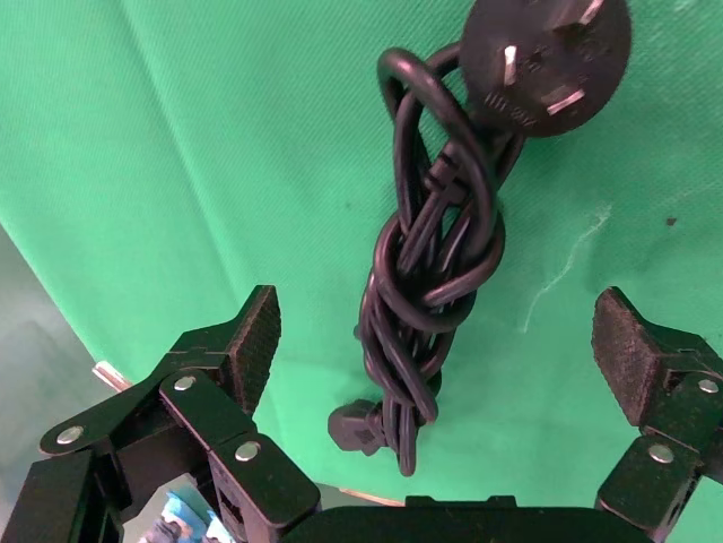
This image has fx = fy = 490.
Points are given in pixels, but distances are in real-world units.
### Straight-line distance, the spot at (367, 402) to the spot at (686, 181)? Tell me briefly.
I'd say 15.5 centimeters.

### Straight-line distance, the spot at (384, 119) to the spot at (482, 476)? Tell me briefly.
I'd say 19.4 centimeters.

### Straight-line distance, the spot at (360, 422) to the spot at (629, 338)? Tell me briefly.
I'd say 12.5 centimeters.

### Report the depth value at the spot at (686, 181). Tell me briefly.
Looks like 13.4 centimeters.

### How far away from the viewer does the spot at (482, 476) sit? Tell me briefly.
It's roughly 25.5 centimeters from the lens.

